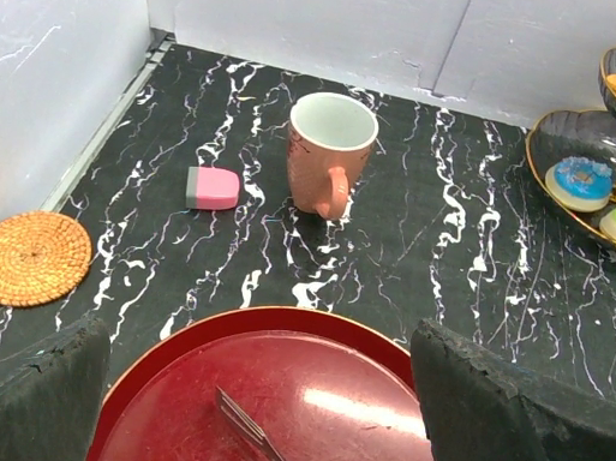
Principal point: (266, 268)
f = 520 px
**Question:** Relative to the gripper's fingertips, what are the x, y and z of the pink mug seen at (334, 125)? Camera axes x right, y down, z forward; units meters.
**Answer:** (0.066, -0.151, 0.336)

